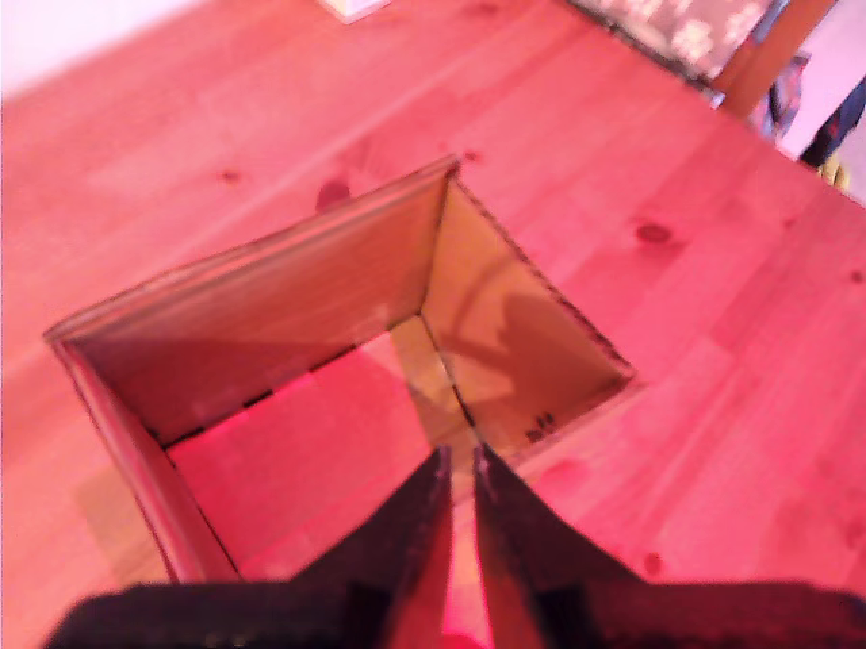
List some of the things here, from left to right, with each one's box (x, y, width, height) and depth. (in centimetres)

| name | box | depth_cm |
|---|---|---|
| white object | [1, 0, 201, 99] | 41.6 |
| open cardboard box | [46, 158, 586, 422] | 32.2 |

